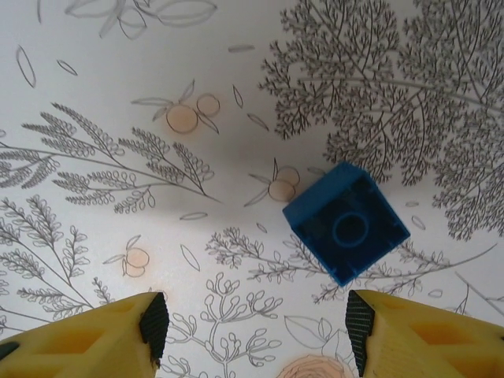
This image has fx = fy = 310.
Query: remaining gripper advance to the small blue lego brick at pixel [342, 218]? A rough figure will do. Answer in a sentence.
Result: The remaining forward travel before the fingers are even with the small blue lego brick at pixel [342, 218] is 1 inch.
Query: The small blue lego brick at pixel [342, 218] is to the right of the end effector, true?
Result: Yes.
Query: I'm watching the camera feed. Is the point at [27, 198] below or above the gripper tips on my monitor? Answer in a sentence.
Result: The point at [27, 198] appears above the gripper tips in the photo.
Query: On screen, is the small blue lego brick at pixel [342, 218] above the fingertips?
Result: Yes.
